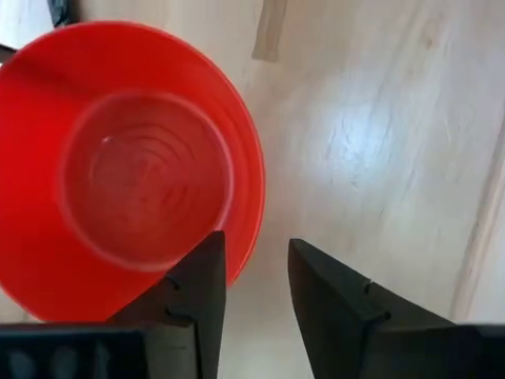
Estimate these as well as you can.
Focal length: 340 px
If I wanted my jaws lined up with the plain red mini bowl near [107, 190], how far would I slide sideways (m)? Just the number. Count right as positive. -0.067
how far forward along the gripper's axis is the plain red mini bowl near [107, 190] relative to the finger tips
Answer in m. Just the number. 0.058
